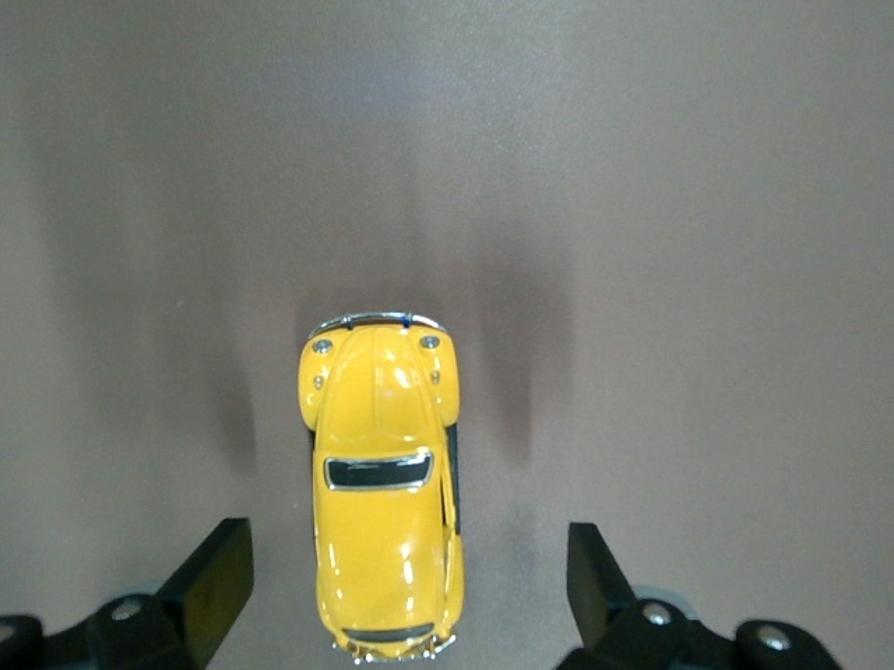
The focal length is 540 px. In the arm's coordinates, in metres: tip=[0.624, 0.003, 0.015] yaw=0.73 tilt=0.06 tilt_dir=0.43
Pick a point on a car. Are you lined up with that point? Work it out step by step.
Car: pixel (382, 490)
Where the gripper would land: (414, 533)
Gap right in the image ≈ -0.008 m
Gap up in the image ≈ 0.022 m
Image right, in the arm's axes = (cos(yaw), sin(yaw)) = (cos(0.73), sin(0.73)) = (0.745, 0.667)
Image up, in the arm's axes = (-sin(yaw), cos(yaw)) = (-0.667, 0.745)
Move = gap right × image right + gap up × image up = -0.008 × (0.745, 0.667) + 0.022 × (-0.667, 0.745) = (-0.021, 0.011) m
New position = tip + move = (0.624, 0.003) + (-0.021, 0.011) = (0.603, 0.014) m
Length of the move = √((-0.021)² + 0.011²) = 0.024 m
Lined up (within 0.02 m)? 0.024 ≥ 0.02, so no
